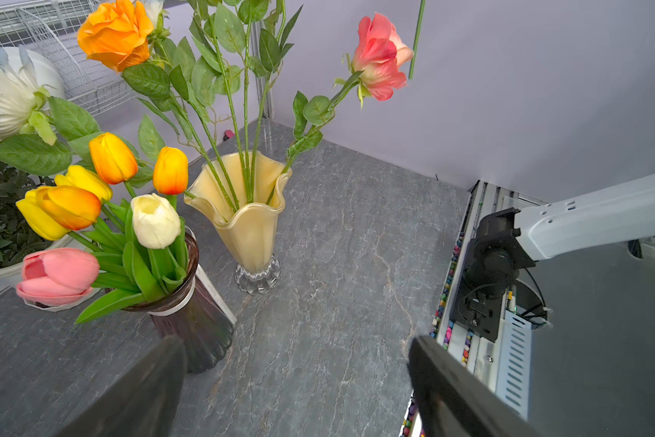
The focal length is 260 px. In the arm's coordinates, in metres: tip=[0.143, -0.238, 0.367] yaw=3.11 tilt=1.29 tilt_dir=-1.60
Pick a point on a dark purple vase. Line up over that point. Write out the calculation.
Dark purple vase: pixel (194, 319)
Going straight down, the gripper lands: below the picture
Error right in the picture ≈ -0.131 m
Error up in the picture ≈ 0.114 m
Picture right, in the arm's axes = (cos(yaw), sin(yaw)) = (cos(3.11), sin(3.11)) = (-1.000, 0.032)
Picture up, in the arm's axes = (-sin(yaw), cos(yaw)) = (-0.032, -1.000)
Move = error right × picture right + error up × picture up = -0.131 × (-1.000, 0.032) + 0.114 × (-0.032, -1.000) = (0.127, -0.118) m
Target = tip + move = (0.143, -0.238) + (0.127, -0.118) = (0.270, -0.356) m
Length of the move = √(0.127² + (-0.118)²) = 0.173 m
Lined up to begin with (within 0.02 m)? 0.173 ≥ 0.02, so no
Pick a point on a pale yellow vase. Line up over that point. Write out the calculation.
Pale yellow vase: pixel (246, 221)
Going straight down, the gripper lands: below the picture
Error right in the picture ≈ -0.061 m
Error up in the picture ≈ 0.195 m
Picture right, in the arm's axes = (cos(yaw), sin(yaw)) = (cos(3.11), sin(3.11)) = (-1.000, 0.032)
Picture up, in the arm's axes = (-sin(yaw), cos(yaw)) = (-0.032, -1.000)
Move = error right × picture right + error up × picture up = -0.061 × (-1.000, 0.032) + 0.195 × (-0.032, -1.000) = (0.055, -0.197) m
Target = tip + move = (0.143, -0.238) + (0.055, -0.197) = (0.198, -0.435) m
Length of the move = √(0.055² + (-0.197)²) = 0.205 m
Lined up to begin with (within 0.02 m)? 0.205 ≥ 0.02, so no
